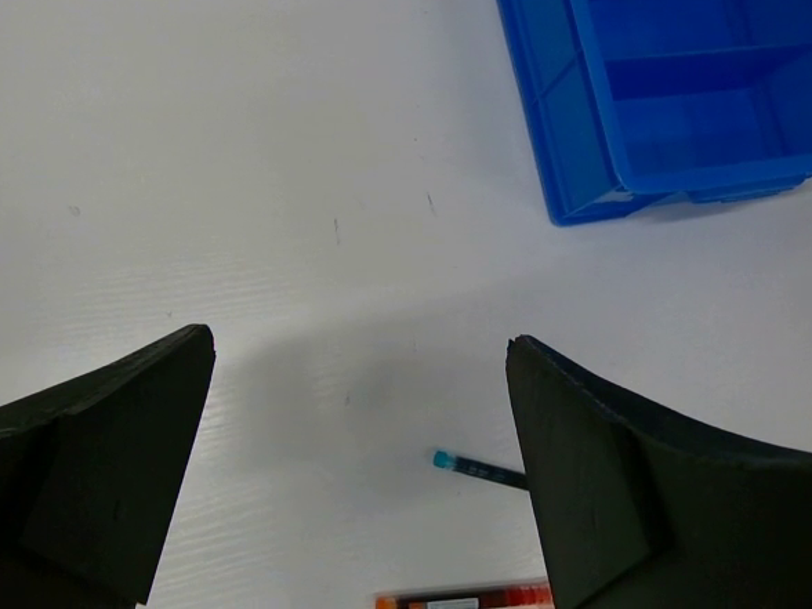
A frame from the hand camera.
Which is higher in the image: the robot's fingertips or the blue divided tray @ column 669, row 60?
The blue divided tray @ column 669, row 60
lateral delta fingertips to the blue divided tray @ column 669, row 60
Right by 18.9 cm
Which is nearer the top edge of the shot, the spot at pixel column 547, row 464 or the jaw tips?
The jaw tips
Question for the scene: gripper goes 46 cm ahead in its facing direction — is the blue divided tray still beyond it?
No
